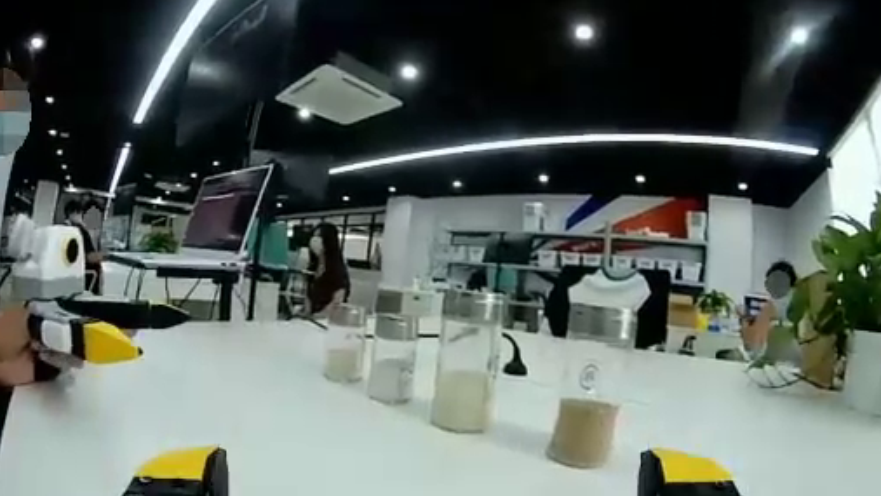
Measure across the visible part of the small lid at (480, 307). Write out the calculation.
True size: about 5.1 cm
Edge pixels: (442, 305), (503, 309)
Size in pixels = sqrt((503 - 442)^2 + (309 - 305)^2) = 61 px
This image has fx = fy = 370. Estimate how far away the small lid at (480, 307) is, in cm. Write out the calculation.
Distance = focal length * true size / size in pixels = 370 * 5.1 / 61 = 30.9 cm
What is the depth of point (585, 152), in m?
4.573
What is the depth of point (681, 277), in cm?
391.4
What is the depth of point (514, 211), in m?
5.623
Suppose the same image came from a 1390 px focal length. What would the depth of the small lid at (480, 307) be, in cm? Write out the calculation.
Distance = focal length * true size / size in pixels = 1390 * 5.1 / 61 = 116.2 cm
